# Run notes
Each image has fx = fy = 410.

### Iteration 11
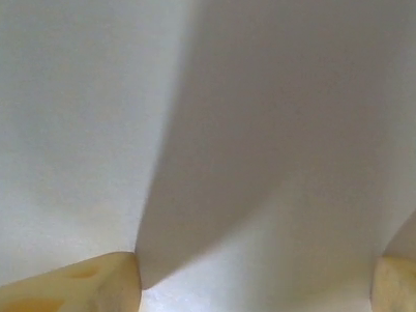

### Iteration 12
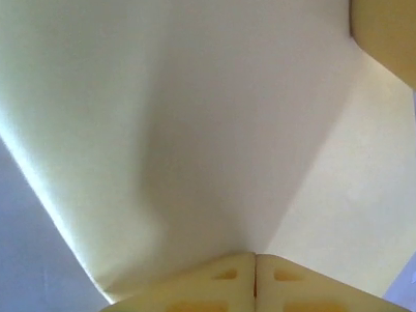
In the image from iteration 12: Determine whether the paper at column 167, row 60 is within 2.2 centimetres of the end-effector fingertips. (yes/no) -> No
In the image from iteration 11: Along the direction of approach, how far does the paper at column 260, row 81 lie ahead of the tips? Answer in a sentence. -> Moving straight along its axis, the tool tip reaches the level of the paper at column 260, row 81 after 0.5 centimetres.
